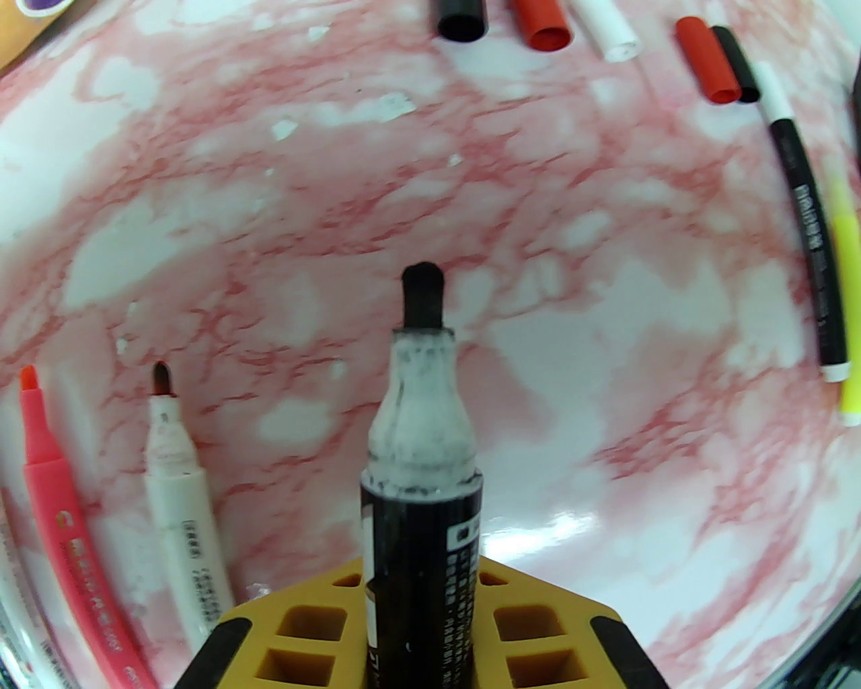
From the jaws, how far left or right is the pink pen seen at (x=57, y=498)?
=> 0.090 meters to the left.
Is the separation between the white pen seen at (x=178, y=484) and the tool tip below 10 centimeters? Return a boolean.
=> True
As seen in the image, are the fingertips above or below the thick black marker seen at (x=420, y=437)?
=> Below.
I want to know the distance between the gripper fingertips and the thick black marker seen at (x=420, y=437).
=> 0.056 meters.
